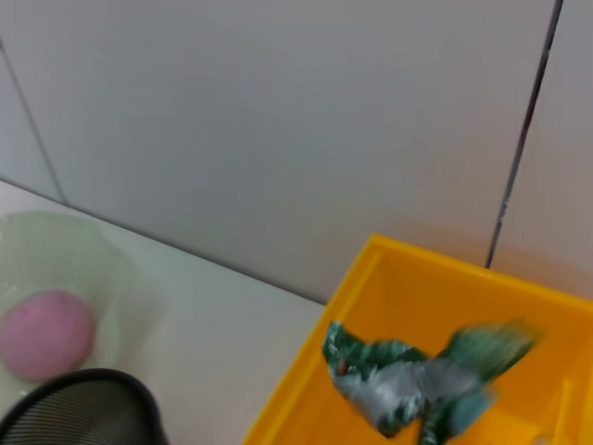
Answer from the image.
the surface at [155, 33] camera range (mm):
360
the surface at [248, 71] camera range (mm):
342
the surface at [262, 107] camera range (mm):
355
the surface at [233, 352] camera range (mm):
422
